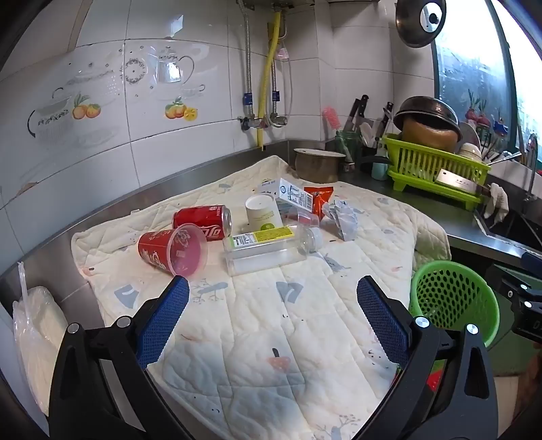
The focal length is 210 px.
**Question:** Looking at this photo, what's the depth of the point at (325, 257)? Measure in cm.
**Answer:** 35

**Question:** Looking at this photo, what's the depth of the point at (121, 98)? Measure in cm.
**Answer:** 29

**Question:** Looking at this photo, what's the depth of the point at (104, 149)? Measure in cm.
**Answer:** 30

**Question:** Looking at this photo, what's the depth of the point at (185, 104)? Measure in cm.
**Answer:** 43

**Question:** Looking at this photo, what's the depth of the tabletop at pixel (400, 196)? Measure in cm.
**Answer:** 59

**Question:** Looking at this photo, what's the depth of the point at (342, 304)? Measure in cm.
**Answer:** 26

